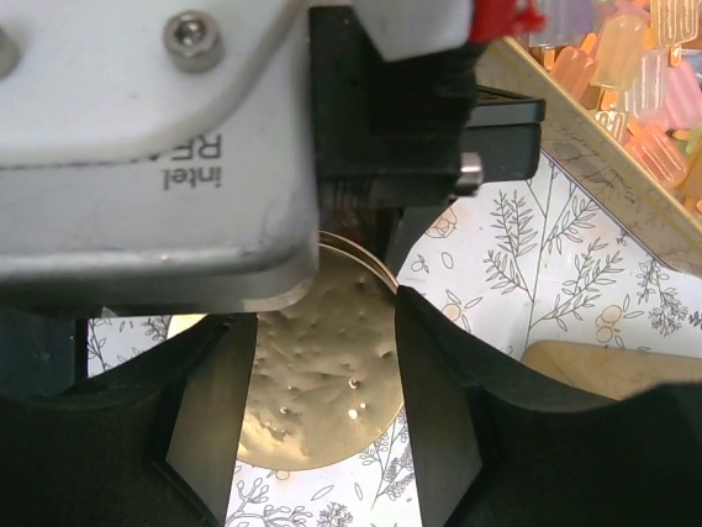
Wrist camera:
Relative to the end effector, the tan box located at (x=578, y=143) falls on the right.
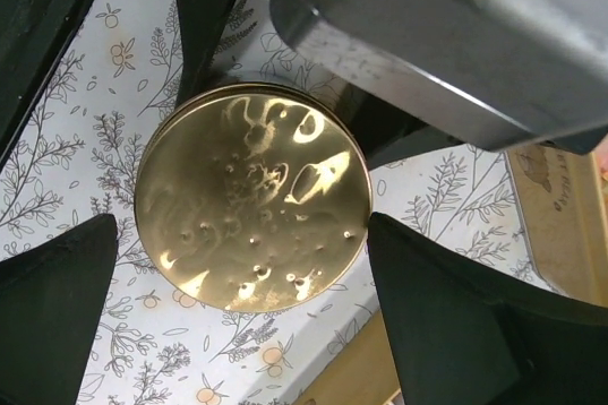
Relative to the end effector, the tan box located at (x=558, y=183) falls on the right.
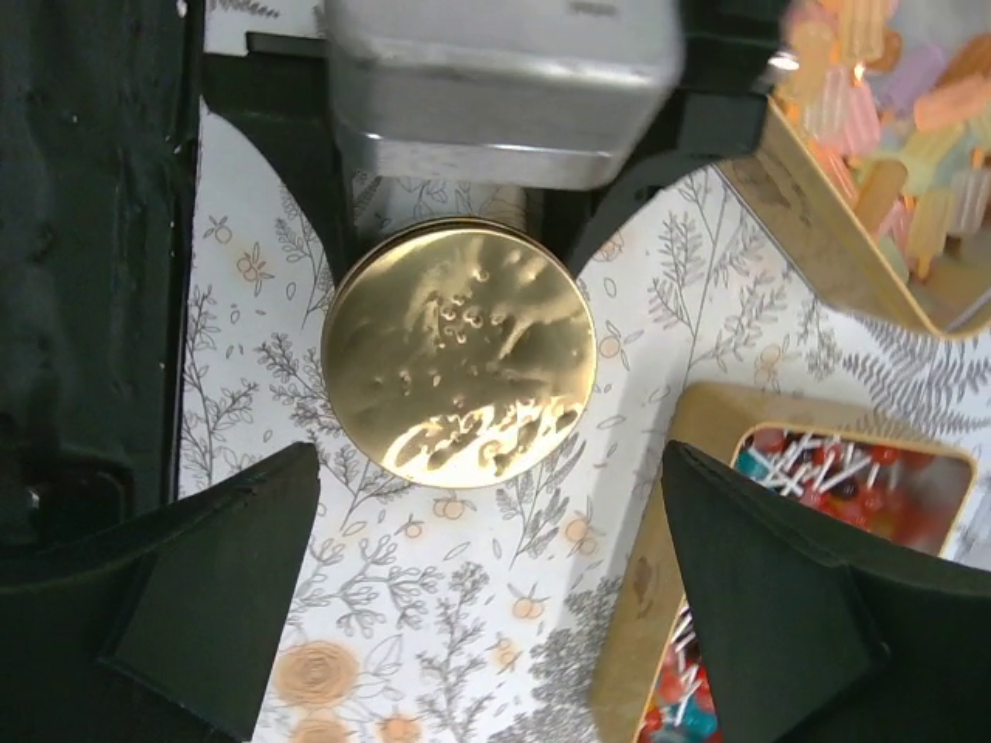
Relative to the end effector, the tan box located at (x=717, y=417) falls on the right.
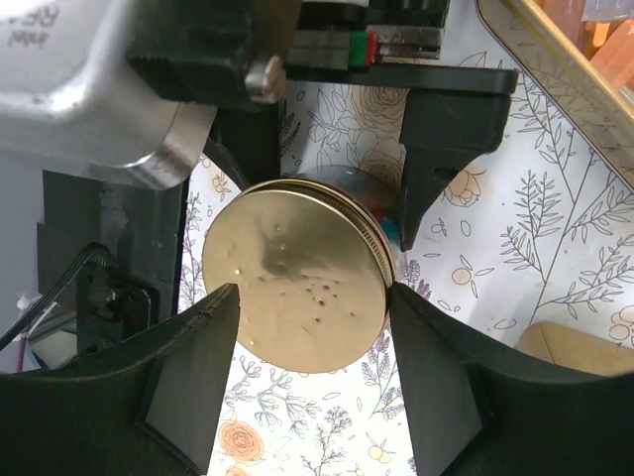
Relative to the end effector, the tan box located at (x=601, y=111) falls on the right.
